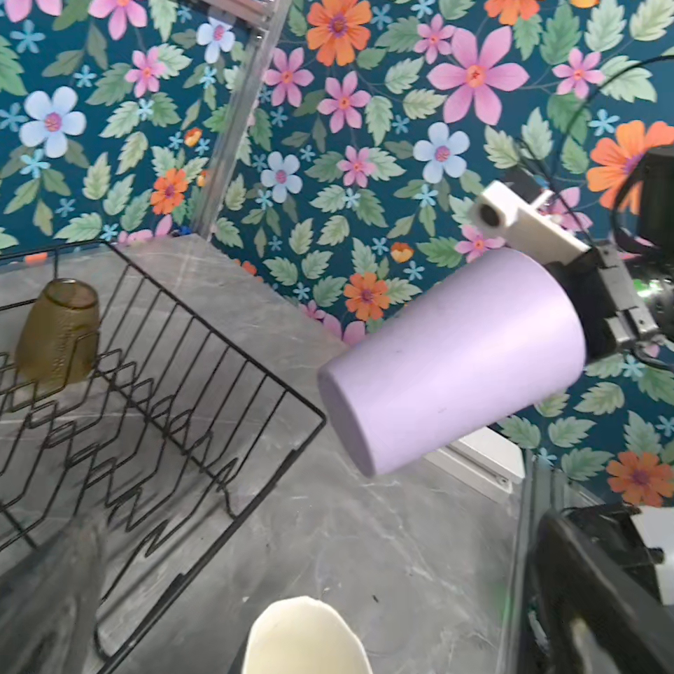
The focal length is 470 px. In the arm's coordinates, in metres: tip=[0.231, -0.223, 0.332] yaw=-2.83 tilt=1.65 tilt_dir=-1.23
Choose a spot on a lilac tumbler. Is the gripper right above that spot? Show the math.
Lilac tumbler: pixel (481, 347)
Going straight down, the gripper lands: below the picture
Gap right in the picture ≈ 0.090 m
Gap up in the picture ≈ 0.134 m
Picture right, in the arm's axes = (cos(yaw), sin(yaw)) = (cos(-2.83), sin(-2.83)) = (-0.952, -0.307)
Picture up, in the arm's axes = (-sin(yaw), cos(yaw)) = (0.307, -0.952)
Move = gap right · picture right + gap up · picture up = 0.090 · (-0.952, -0.307) + 0.134 · (0.307, -0.952) = (-0.045, -0.155) m
Target = tip + move = (0.231, -0.223) + (-0.045, -0.155) = (0.186, -0.378) m
Distance to move = √((-0.045)² + (-0.155)²) = 0.161 m
Lined up (within 0.02 m)? 0.161 ≥ 0.02, so no
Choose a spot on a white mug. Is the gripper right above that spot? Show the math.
White mug: pixel (304, 647)
Going straight down, the gripper lands: below the picture
Gap right in the picture ≈ 0.082 m
Gap up in the picture ≈ 0.128 m
Picture right, in the arm's axes = (cos(yaw), sin(yaw)) = (cos(-2.83), sin(-2.83)) = (-0.952, -0.307)
Picture up, in the arm's axes = (-sin(yaw), cos(yaw)) = (0.307, -0.952)
Move = gap right · picture right + gap up · picture up = 0.082 · (-0.952, -0.307) + 0.128 · (0.307, -0.952) = (-0.039, -0.147) m
Target = tip + move = (0.231, -0.223) + (-0.039, -0.147) = (0.192, -0.370) m
Distance to move = √((-0.039)² + (-0.147)²) = 0.152 m
Lined up (within 0.02 m)? 0.152 ≥ 0.02, so no
